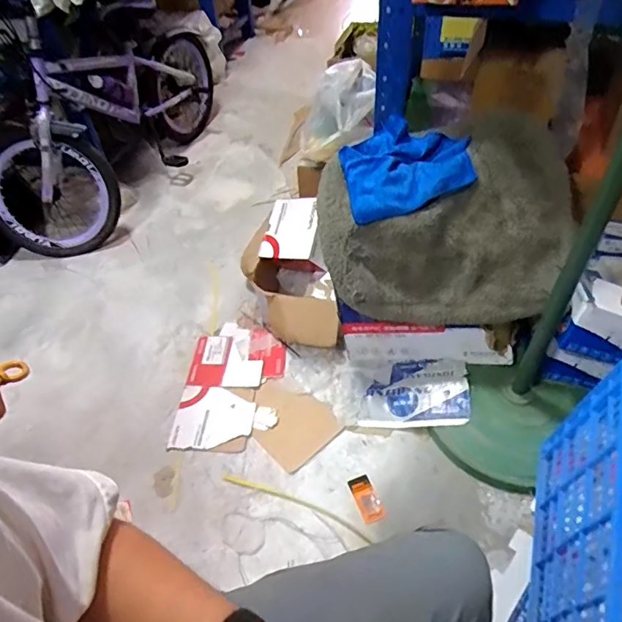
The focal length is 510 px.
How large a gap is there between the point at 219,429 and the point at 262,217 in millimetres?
844

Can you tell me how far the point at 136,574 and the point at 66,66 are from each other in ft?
4.446

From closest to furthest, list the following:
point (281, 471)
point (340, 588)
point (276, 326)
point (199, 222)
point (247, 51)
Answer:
point (340, 588), point (281, 471), point (276, 326), point (199, 222), point (247, 51)

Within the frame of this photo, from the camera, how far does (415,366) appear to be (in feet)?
4.275

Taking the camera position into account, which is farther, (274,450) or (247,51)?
(247,51)

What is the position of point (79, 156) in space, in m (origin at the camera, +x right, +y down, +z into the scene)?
(-0.628, -0.417, 1.382)

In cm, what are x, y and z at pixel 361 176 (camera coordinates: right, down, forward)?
(10.7, -28.7, 109.0)

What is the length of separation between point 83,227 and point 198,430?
0.805m

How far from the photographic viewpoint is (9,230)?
1.491m

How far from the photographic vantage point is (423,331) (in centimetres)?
126.3

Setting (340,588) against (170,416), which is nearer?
(340,588)

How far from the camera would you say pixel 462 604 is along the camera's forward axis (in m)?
0.535

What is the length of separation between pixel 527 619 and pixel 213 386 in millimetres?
830

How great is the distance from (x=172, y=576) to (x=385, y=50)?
1.082 meters

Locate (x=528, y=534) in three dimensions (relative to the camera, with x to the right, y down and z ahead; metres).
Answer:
(0.459, 0.471, 1.075)

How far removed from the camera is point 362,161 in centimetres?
109.4

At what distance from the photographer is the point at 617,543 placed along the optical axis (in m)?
0.678

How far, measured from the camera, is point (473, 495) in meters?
1.125

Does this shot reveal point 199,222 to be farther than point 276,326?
Yes

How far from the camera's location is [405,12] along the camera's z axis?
1042 mm

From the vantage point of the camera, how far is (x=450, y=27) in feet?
6.284

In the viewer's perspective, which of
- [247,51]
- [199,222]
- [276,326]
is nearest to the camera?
[276,326]

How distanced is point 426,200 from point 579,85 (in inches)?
14.38
